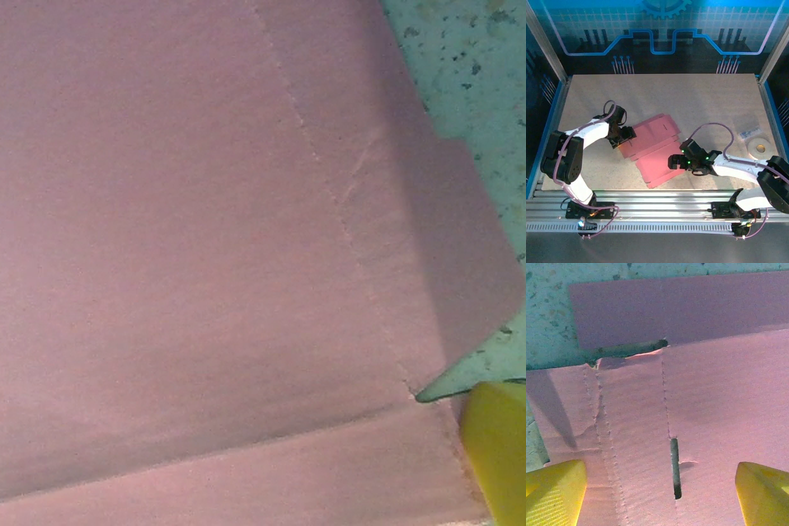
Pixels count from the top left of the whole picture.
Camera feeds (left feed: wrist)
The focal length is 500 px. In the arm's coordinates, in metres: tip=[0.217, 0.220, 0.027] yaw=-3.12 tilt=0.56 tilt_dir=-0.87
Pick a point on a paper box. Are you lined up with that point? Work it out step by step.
Paper box: pixel (121, 209)
Where the gripper would land: (246, 382)
Offset right in the picture ≈ -0.030 m
Offset up in the picture ≈ 0.039 m
Picture right, in the arm's axes = (cos(yaw), sin(yaw)) = (cos(-3.12), sin(-3.12)) = (-1.000, -0.022)
Picture up, in the arm's axes = (-sin(yaw), cos(yaw)) = (0.022, -1.000)
Move = offset right * picture right + offset up * picture up = -0.030 * (-1.000, -0.022) + 0.039 * (0.022, -1.000) = (0.031, -0.038) m
New position = tip + move = (0.217, 0.220) + (0.031, -0.038) = (0.248, 0.182) m
Distance to move = sqrt(0.031^2 + (-0.038)^2) = 0.049 m
Lined up (within 0.02 m)? 0.049 >= 0.02, so no
